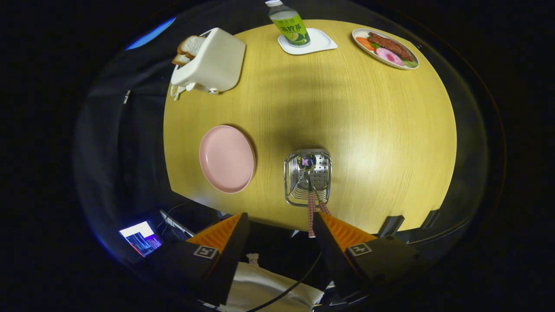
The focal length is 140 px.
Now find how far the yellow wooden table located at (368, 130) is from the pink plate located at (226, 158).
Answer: 367 mm
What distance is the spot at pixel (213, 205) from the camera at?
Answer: 460 mm
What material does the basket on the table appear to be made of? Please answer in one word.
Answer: Metal
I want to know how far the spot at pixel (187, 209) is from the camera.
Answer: 974 mm
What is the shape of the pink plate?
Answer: Round
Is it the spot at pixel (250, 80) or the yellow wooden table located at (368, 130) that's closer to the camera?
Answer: the yellow wooden table located at (368, 130)
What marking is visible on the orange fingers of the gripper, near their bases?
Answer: Black-and-white square markers
